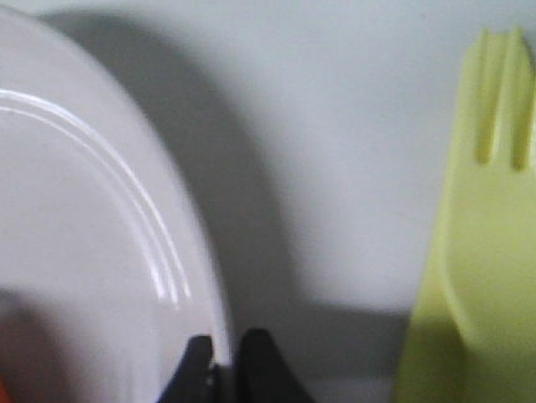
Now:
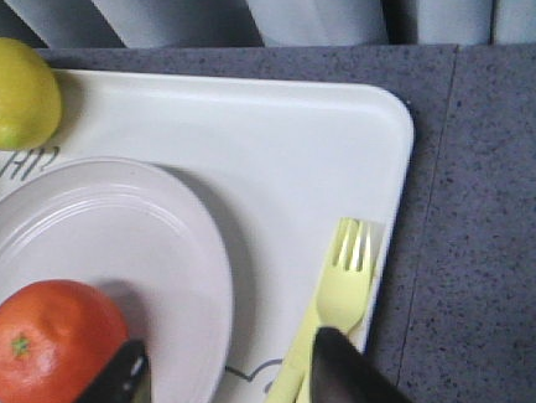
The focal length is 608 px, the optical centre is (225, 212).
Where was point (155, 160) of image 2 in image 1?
[45, 14]
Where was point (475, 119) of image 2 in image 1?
out of view
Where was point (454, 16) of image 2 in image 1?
out of view
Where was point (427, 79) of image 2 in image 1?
out of view
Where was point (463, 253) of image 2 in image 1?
out of view
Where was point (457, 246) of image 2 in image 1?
out of view
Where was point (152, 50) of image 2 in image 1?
out of view
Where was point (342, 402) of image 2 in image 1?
on the gripper
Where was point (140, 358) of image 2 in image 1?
on the gripper
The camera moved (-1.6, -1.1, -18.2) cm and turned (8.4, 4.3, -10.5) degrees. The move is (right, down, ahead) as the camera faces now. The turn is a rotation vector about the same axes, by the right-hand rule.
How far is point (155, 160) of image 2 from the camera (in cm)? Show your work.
Same point in image 1: (45, 14)
Lens distortion: small
Corrected for the turn = (45, 14) rotated by (-8.4, -4.3, 10.5) degrees = (33, 72)
Shift in x = 33 - 155 = -122 px
Pixels from centre = 33 - 225 = -192 px
Depth = (focal length * move right - pixels from centre * move ahead) / shift = (608 * (-1.6) - (-192) * (-18.2)) / (-122) = (-972.8 - 3494.4) / (-122) = -4467.2 / (-122) = 36.6 cm
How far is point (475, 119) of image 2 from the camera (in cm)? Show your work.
Same point in image 1: out of view, so can't triangulate
Estimated depth ≈ 30.9 cm
